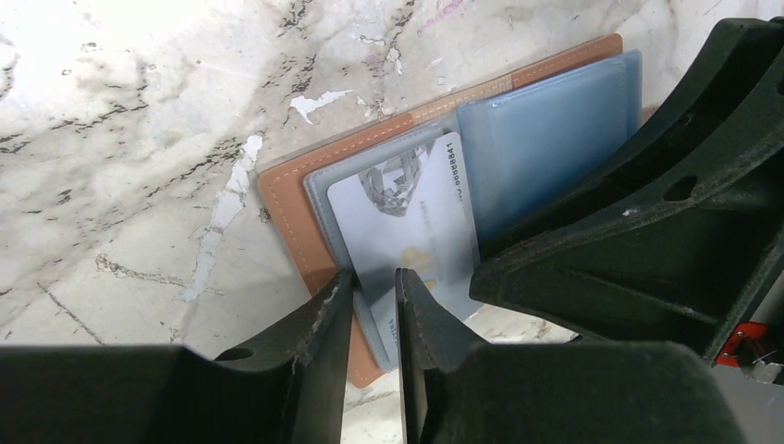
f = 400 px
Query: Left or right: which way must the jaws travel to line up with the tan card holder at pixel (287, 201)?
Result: left
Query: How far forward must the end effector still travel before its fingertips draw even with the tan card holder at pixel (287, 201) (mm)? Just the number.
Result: 13
